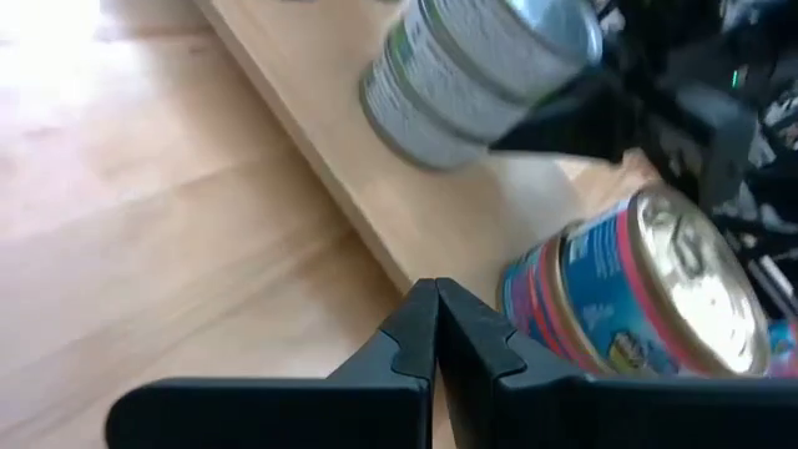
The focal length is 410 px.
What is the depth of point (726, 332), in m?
0.164
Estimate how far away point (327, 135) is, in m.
0.210
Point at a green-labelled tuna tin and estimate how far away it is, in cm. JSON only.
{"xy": [414, 131], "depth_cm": 22.3}
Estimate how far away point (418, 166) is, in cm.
24.0
